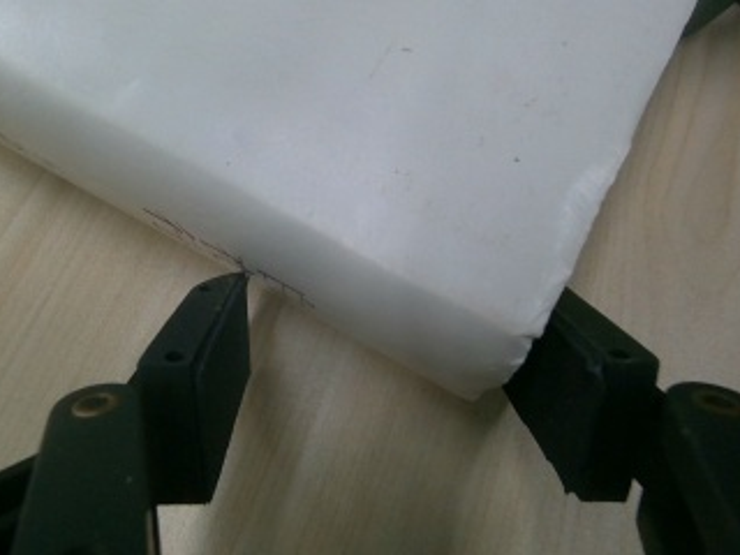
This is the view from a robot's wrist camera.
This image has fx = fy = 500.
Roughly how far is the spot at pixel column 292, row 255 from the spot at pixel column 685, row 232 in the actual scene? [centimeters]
about 9.7cm

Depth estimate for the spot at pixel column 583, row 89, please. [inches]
about 3.3in

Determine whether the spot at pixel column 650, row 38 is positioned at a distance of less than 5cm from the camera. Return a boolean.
false

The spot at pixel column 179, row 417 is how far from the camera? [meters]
about 0.064m

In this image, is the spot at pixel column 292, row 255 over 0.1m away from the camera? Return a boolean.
false

